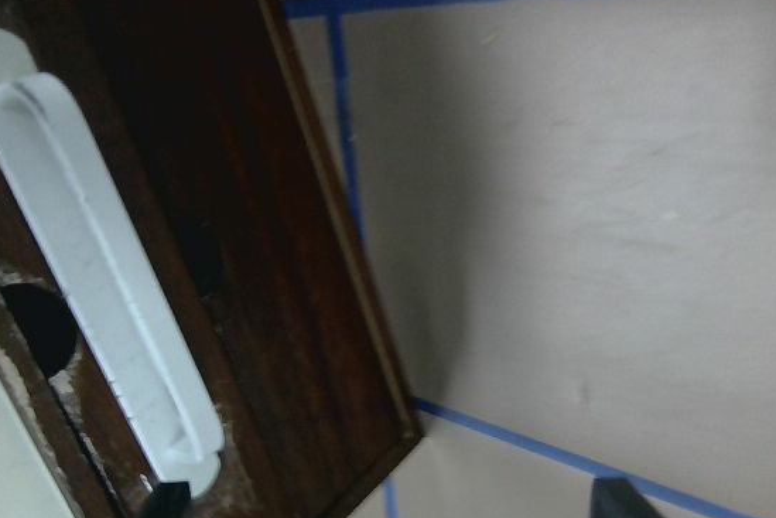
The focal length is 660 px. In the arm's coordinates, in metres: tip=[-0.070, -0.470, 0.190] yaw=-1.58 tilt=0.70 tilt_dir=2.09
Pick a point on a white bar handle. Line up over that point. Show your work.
White bar handle: pixel (30, 118)
Spot straight below the gripper: (625, 239)
Offset right in the image ≈ -0.165 m
Offset up in the image ≈ 0.062 m
Image right, in the arm's axes = (cos(yaw), sin(yaw)) = (cos(-1.58), sin(-1.58)) = (-0.009, -1.000)
Image up, in the arm's axes = (-sin(yaw), cos(yaw)) = (1.000, -0.009)
Move = offset right × image right + offset up × image up = -0.165 × (-0.009, -1.000) + 0.062 × (1.000, -0.009) = (0.063, 0.164) m
Target = tip + move = (-0.070, -0.470) + (0.063, 0.164) = (-0.007, -0.306) m
Length of the move = √(0.063² + 0.164²) = 0.176 m
Lined up before the move (within 0.02 m)? 0.176 ≥ 0.02, so no
